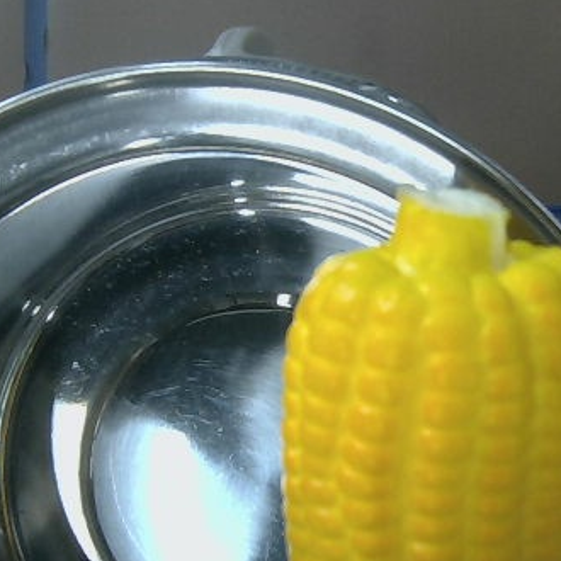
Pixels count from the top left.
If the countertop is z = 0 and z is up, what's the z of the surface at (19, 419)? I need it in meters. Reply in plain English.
It's 0.069 m up.

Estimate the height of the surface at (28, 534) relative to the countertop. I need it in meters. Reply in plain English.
It's 0.071 m up.

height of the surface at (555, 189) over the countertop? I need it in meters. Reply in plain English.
Its height is 0.000 m.

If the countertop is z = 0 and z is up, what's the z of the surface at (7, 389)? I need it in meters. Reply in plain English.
It's 0.074 m up.

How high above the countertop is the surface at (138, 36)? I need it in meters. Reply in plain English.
It's 0.000 m up.

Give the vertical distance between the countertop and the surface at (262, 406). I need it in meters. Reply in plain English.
Its height is 0.047 m.

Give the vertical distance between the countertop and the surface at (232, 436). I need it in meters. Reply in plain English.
Its height is 0.047 m.

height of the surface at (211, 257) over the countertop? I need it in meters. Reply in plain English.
It's 0.071 m up.

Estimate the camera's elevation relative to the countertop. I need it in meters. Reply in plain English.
It's 0.317 m up.

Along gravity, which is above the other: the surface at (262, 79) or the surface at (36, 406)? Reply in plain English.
It's the surface at (262, 79).

